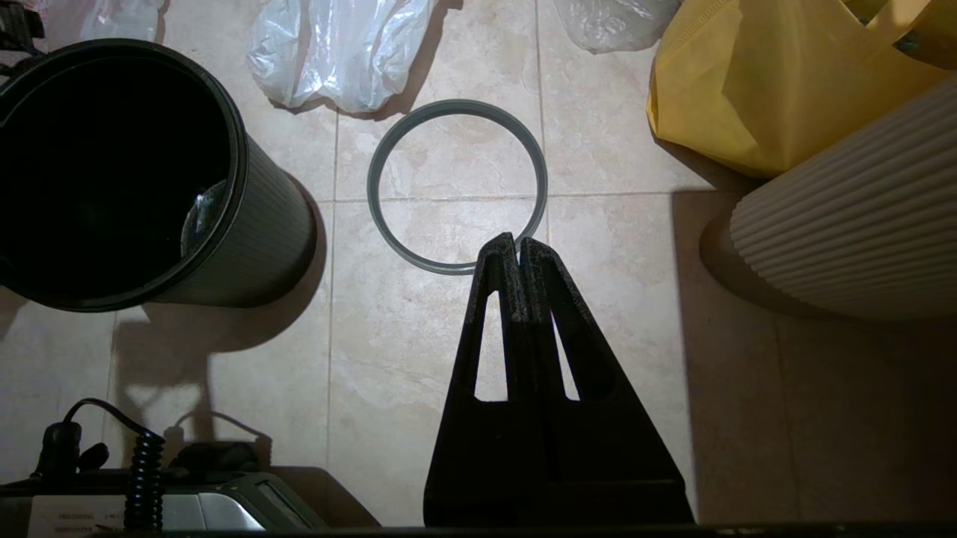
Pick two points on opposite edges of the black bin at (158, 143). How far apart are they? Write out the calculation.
Actual size ~ 23.9 cm
Edges: (158, 45), (158, 301)
Size in the image = 301 - 45 = 256 px
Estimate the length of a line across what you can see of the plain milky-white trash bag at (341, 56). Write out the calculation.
Actual size ~ 23.3 cm
Edges: (247, 56), (414, 56)
Size in the image = 414 - 247 = 167 px
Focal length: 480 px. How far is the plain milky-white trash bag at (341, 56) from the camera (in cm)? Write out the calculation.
Depth = focal length * actual size / size in the image = 480 * 23.3 / 167 = 67.0 cm
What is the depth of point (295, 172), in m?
0.70
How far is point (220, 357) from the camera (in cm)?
66.2
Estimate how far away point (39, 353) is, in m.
0.66
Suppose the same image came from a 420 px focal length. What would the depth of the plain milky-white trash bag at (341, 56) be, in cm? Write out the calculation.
Depth = focal length * actual size / size in the image = 420 * 23.3 / 167 = 58.6 cm
